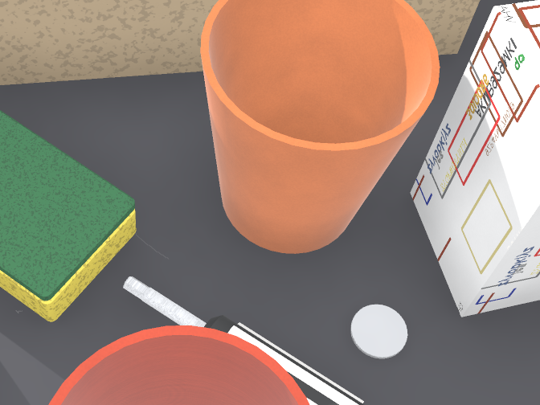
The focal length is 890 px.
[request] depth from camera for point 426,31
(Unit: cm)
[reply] Around 34.2 cm
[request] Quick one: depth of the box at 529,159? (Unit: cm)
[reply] Around 31.2 cm
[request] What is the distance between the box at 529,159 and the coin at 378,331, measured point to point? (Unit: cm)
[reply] Around 10.9 cm
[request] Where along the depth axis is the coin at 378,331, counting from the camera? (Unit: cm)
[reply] Around 38.2 cm
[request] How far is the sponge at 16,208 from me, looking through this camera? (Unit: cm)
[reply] Around 36.6 cm
